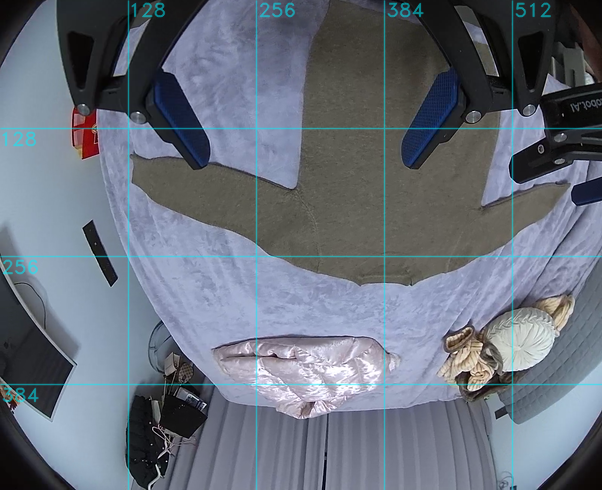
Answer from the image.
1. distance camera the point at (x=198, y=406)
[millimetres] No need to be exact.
1193
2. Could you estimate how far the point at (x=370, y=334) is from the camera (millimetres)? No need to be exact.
659
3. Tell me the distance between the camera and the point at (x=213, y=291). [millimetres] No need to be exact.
563
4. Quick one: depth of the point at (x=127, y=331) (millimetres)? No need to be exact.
1096
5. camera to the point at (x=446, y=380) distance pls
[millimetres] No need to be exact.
783
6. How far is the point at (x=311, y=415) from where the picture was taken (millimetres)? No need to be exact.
882
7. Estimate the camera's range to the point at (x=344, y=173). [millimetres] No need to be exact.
403
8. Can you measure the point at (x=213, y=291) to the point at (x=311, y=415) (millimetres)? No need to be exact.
852
